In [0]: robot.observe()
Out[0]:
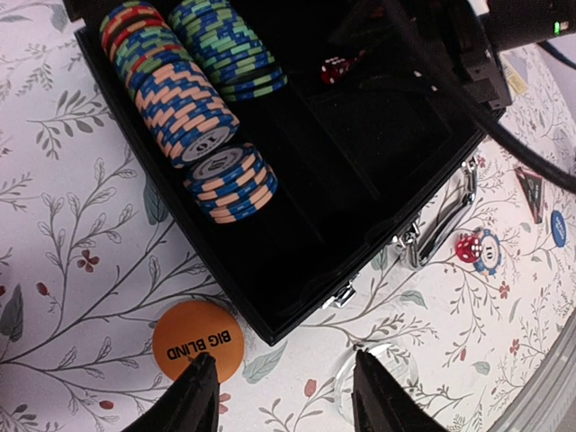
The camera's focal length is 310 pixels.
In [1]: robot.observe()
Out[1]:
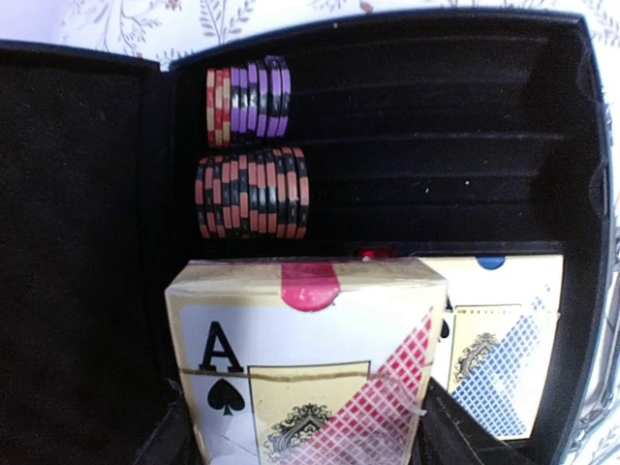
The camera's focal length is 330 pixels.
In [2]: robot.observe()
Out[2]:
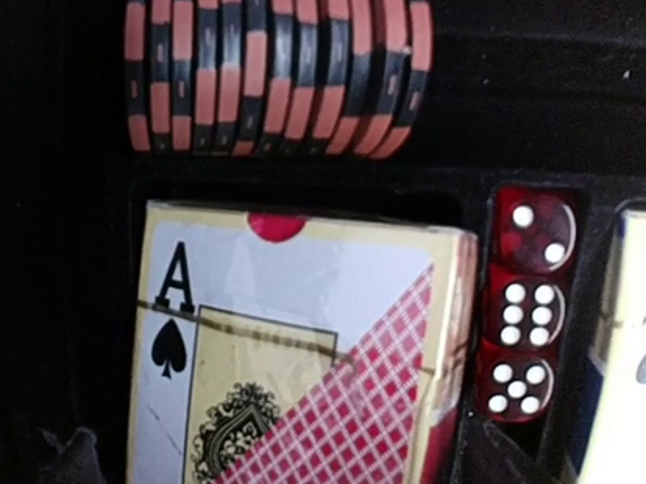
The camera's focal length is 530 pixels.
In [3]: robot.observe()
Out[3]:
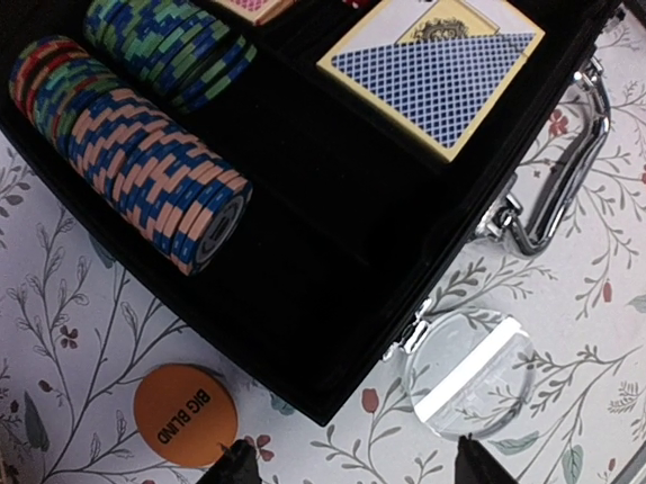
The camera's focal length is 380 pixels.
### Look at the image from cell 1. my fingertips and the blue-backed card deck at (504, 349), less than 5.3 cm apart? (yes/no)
no

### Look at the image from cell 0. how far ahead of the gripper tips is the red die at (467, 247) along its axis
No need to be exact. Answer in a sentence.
The forward distance from the fingertips along the gripper's axis to the red die at (467, 247) is 11 cm.

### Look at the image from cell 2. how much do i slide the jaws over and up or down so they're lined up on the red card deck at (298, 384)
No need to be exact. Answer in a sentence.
To center the red card deck at (298, 384) on the tool axis, the gripper moves 0 cm right and 2 cm up.

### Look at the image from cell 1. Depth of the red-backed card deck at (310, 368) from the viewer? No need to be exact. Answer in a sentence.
Looking through the camera, the red-backed card deck at (310, 368) is about 7 cm away.

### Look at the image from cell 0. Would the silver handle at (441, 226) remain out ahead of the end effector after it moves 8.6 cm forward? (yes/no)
yes

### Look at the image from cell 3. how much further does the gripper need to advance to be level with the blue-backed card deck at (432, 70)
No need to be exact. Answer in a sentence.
The forward offset of the blue-backed card deck at (432, 70) from the gripper's fingertips along the tool axis is 9 cm.

